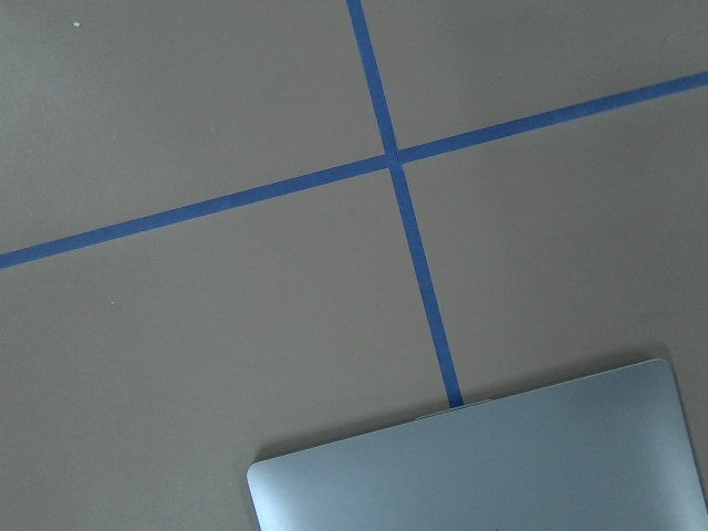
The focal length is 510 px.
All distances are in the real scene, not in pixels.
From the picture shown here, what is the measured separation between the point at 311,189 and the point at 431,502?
23.5cm

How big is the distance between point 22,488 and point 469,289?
1.165ft

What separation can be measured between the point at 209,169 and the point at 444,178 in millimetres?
167

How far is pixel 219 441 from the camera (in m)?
0.370

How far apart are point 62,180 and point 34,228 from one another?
0.040 metres

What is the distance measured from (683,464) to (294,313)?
29.1 cm

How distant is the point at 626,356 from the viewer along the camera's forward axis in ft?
1.199

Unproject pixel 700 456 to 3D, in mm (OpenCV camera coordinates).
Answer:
(249, 135, 366)

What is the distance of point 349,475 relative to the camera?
1.176ft

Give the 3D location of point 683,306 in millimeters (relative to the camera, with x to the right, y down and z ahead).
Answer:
(234, 28, 364)

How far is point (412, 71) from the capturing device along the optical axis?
1.189ft

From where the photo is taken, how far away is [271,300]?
0.368 m

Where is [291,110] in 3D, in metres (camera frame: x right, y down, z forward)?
(-0.044, -0.112, 0.364)

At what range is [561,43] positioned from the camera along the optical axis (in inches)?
14.22

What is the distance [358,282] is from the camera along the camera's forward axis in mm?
367

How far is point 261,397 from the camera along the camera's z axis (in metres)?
0.369

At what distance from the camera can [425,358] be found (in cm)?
36.8

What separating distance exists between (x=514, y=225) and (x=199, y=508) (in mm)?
304
